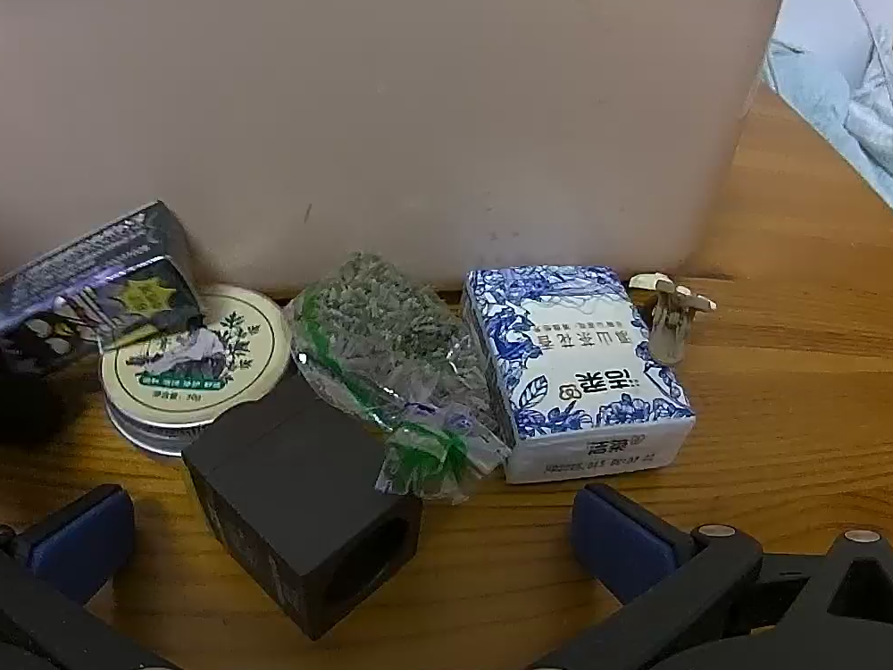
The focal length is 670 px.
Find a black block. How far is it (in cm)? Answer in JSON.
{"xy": [284, 473], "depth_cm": 12.7}
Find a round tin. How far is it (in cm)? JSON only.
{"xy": [171, 384], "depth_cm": 15.9}
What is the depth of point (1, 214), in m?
0.17
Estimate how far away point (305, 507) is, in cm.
12.1
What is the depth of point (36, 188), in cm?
16.2
